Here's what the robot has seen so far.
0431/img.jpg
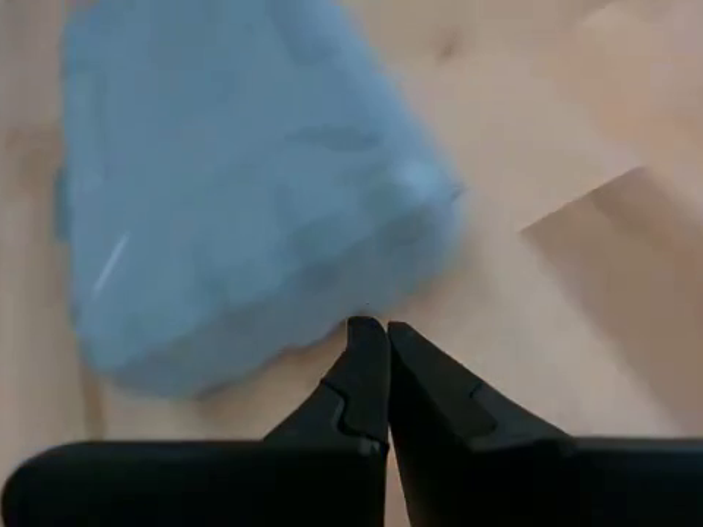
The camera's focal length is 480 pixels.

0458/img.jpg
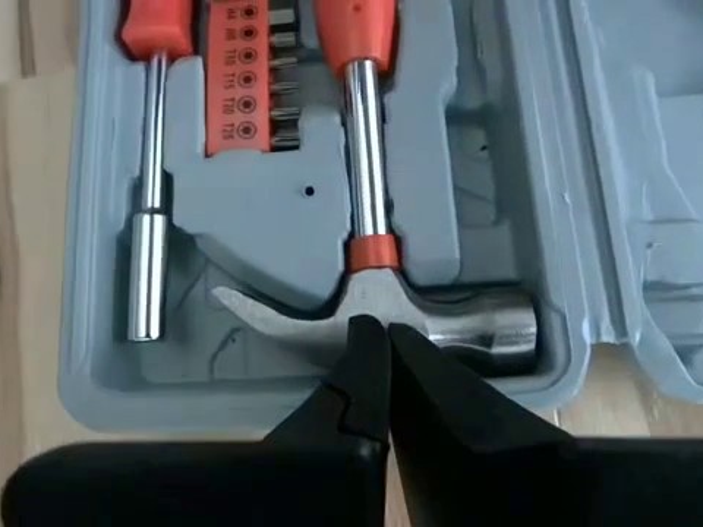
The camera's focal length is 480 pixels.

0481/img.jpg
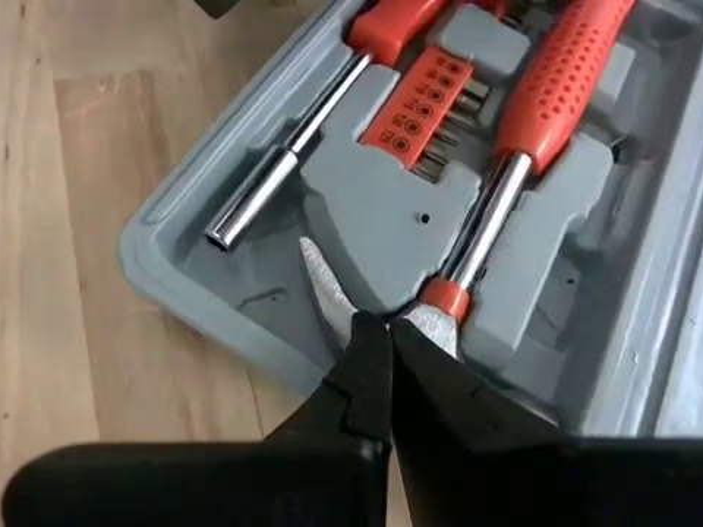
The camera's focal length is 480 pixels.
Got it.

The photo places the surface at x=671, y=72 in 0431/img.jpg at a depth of 6in.
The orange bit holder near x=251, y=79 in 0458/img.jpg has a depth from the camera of 5in.
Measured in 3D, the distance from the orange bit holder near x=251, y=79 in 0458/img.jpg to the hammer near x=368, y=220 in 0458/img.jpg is 2in.
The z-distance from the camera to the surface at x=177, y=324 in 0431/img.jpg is 5in.
